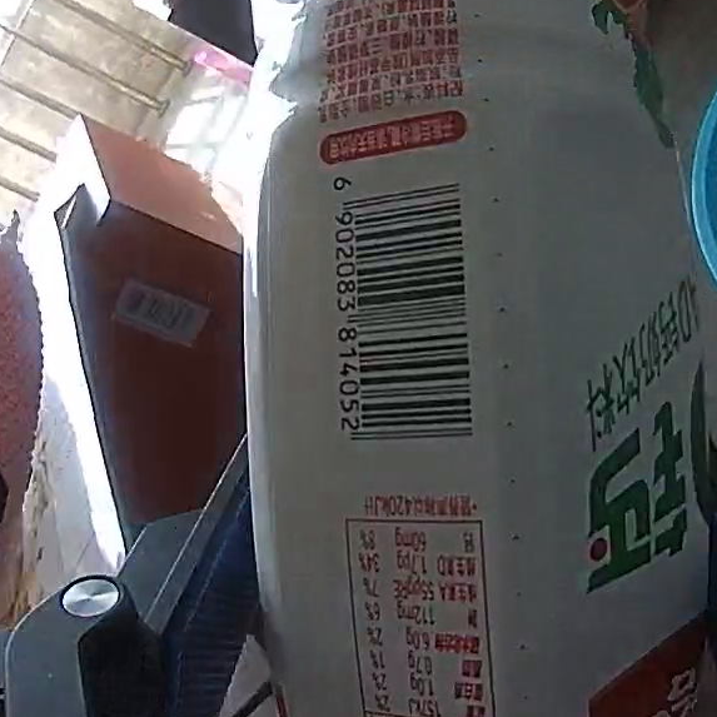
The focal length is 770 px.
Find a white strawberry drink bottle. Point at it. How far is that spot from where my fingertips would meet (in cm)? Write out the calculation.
Where the fingertips would meet: pixel (475, 469), depth ≈ 12.9 cm
White strawberry drink bottle: pixel (473, 308), depth ≈ 7.9 cm
Ahead = object depth - fingertip depth = 7.9 - 12.9 = -5.0 cm
Right of the fingertips ≈ -0.1 cm
Down from the fingertips ≈ -3.1 cm
Distance = √(ahead² + right² + down²) = √((-5.0)² + (-0.1)² + (-3.1)²) = 5.9 cm
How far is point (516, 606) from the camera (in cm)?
7.3
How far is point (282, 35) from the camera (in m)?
0.095
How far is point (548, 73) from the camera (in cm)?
8.6
